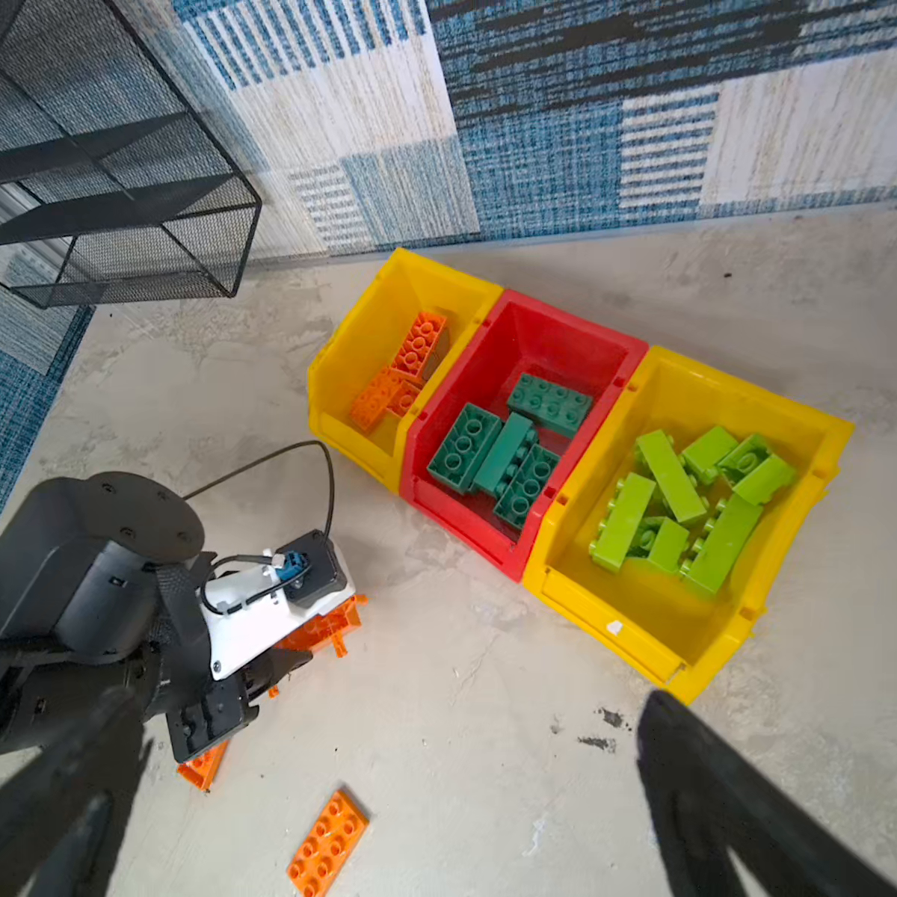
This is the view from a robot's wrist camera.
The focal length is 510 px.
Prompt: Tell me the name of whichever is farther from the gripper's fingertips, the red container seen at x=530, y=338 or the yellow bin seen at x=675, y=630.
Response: red container

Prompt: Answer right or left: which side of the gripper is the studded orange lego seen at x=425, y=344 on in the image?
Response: right

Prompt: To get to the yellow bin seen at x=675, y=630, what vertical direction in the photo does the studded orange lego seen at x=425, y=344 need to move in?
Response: down

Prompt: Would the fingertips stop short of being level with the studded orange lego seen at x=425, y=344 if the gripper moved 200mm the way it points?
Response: yep

